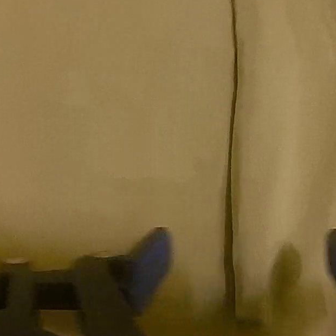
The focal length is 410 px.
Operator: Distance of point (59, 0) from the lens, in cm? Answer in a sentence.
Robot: Along the camera's viewing axis, point (59, 0) is 24.0 cm out.
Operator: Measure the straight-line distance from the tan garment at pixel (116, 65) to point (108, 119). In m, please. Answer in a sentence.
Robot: The actual distance between the tan garment at pixel (116, 65) and point (108, 119) is close to 0.035 m.
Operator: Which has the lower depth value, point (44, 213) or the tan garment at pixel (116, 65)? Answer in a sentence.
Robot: In the depth comparison of point (44, 213) and the tan garment at pixel (116, 65), the closer one is point (44, 213).
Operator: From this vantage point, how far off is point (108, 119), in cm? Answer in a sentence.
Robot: The camera sees point (108, 119) at a depth of 21.5 cm.
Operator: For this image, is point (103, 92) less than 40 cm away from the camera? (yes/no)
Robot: yes
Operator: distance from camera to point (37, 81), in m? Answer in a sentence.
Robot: The z-distance from the camera to point (37, 81) is 0.216 m.
